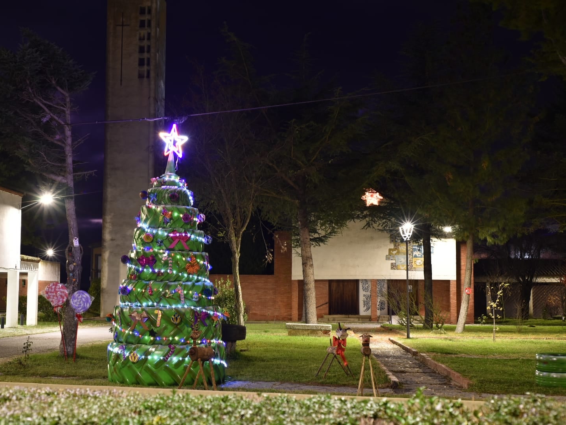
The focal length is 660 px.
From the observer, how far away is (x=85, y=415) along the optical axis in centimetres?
603

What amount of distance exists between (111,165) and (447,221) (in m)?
19.9

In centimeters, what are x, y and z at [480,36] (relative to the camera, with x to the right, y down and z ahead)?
(830, -741, 2805)

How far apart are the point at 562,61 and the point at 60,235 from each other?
5281 cm

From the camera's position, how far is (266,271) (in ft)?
142

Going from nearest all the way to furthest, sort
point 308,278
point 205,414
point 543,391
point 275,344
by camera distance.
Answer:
point 205,414 < point 543,391 < point 275,344 < point 308,278

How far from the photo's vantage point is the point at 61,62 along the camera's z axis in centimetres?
2413

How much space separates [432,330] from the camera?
99.3 ft

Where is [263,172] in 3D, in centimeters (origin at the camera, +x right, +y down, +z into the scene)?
(-79, -166, 2757)

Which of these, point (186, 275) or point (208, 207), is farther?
point (208, 207)

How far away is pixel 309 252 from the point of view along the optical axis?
1213 inches

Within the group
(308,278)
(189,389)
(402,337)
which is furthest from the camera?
(308,278)

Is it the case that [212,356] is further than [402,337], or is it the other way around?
[402,337]

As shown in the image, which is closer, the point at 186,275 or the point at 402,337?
the point at 186,275

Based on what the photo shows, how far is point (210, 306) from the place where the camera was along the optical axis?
12.3m

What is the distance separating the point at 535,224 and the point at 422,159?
6149 mm

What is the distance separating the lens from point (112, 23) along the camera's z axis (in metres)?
40.0

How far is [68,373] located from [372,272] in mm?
27130

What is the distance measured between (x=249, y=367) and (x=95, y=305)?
2840 centimetres

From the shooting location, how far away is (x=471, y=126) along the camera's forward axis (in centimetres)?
2798

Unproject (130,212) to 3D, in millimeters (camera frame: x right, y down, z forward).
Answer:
(-8828, -11, 38433)

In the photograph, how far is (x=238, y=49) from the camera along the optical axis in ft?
90.9

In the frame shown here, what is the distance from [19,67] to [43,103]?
1.61m
